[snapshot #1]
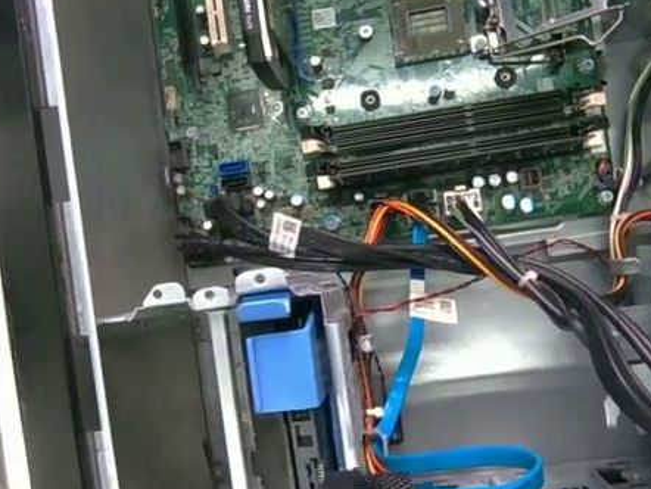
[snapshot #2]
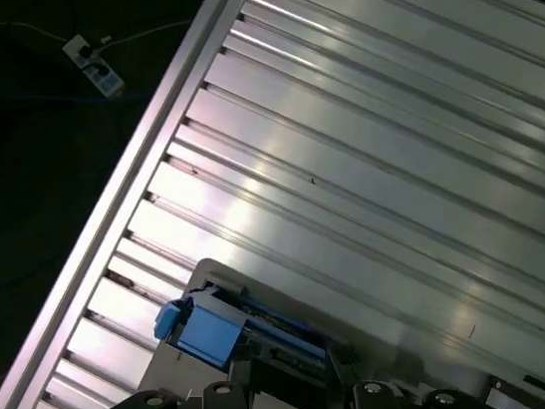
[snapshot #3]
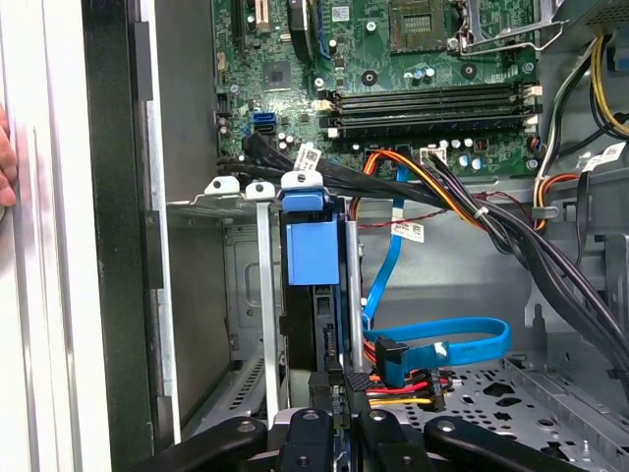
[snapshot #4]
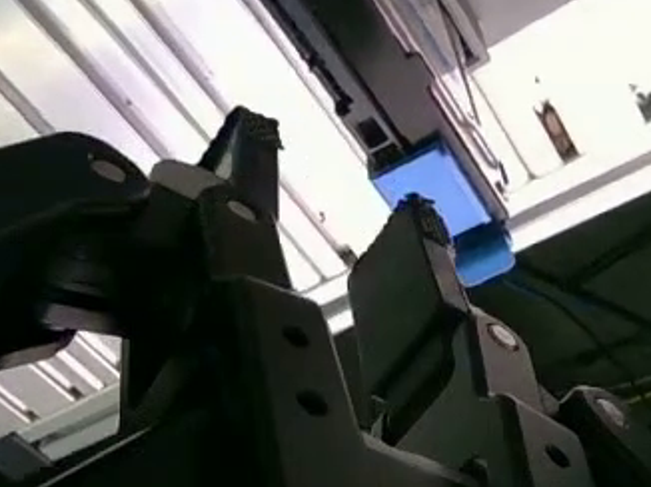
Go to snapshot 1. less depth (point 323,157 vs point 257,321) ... point 257,321
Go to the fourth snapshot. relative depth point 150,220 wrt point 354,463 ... 0.031 m
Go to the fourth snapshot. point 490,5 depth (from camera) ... 0.324 m
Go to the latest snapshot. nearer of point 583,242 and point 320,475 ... point 320,475
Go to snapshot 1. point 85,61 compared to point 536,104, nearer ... point 85,61
